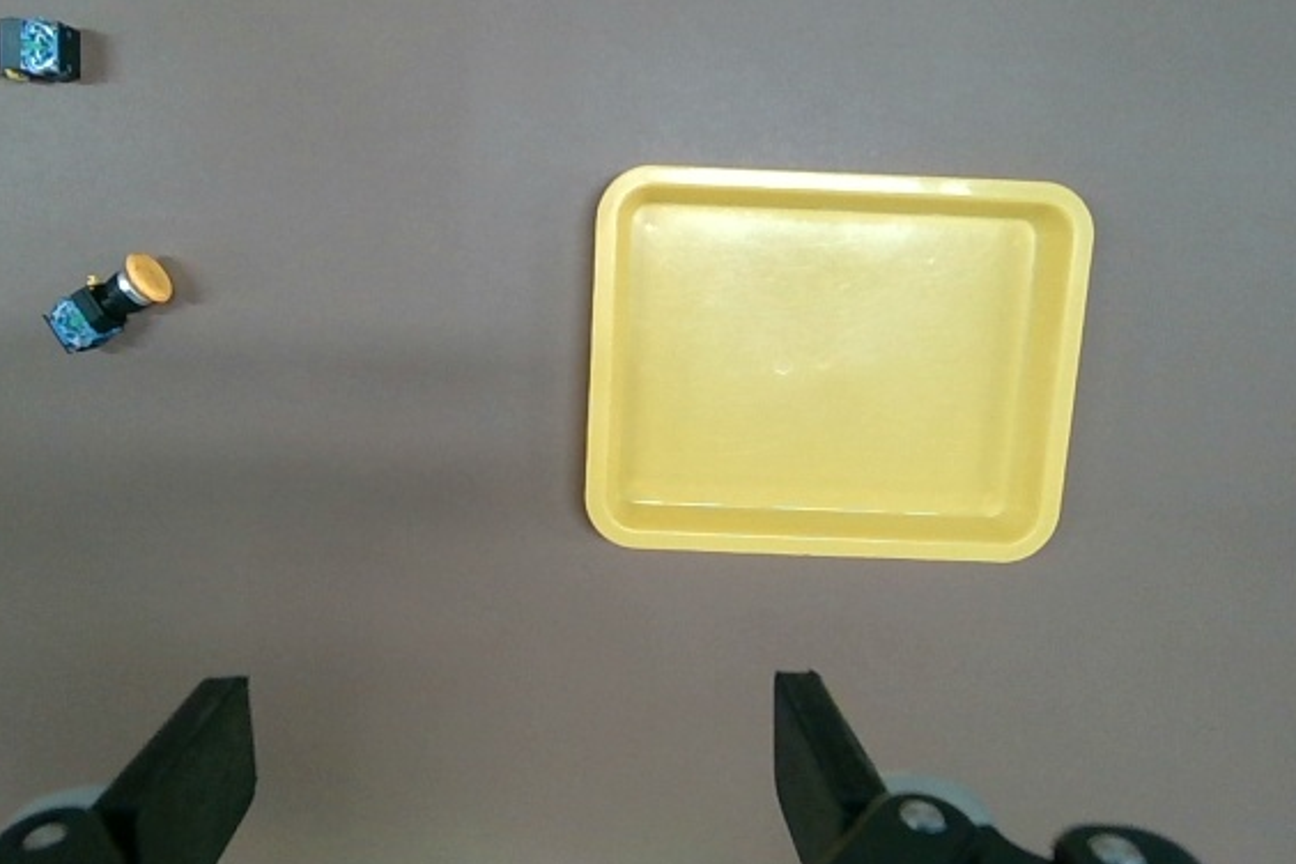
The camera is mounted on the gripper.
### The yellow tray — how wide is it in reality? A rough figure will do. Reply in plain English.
Around 33 centimeters across.

